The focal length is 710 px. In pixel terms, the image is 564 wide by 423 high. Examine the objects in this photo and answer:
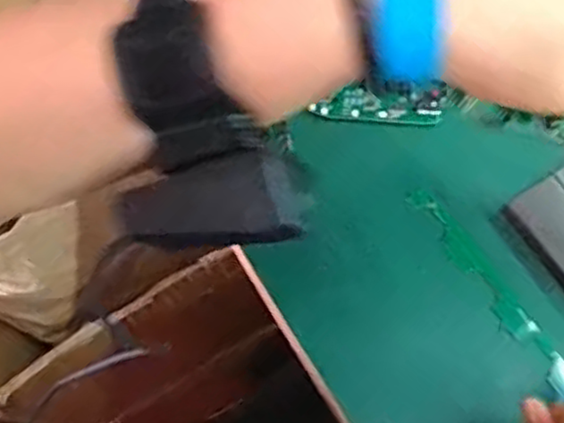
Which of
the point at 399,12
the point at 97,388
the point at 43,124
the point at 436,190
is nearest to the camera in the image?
the point at 399,12

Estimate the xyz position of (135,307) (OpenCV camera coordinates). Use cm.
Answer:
(-13.4, 8.8, 66.3)

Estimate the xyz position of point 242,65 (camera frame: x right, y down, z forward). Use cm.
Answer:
(-1.3, -5.0, 24.3)

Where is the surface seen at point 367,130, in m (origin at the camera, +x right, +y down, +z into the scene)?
(0.054, -0.051, 0.440)

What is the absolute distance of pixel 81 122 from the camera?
25.8cm

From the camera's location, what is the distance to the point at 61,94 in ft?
0.83

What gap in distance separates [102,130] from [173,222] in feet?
0.14

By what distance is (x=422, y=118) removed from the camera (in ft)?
1.44

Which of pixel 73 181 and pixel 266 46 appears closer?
pixel 266 46

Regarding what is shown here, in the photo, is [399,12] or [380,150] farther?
[380,150]

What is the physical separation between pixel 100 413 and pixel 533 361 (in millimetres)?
535

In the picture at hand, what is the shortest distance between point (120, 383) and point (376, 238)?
44.9 centimetres

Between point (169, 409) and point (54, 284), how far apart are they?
8.58 inches

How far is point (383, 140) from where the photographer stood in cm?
43.6

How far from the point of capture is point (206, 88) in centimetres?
24.8

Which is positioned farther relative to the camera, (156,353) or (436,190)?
(156,353)

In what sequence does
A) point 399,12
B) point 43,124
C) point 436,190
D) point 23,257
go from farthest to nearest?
point 23,257 → point 436,190 → point 43,124 → point 399,12

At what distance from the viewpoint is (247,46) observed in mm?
240

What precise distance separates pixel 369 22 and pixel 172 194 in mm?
95

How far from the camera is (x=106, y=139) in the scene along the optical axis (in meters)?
0.26

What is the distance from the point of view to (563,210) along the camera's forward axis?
0.40m

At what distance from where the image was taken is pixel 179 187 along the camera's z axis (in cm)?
26.4

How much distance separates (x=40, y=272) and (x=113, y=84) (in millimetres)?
451
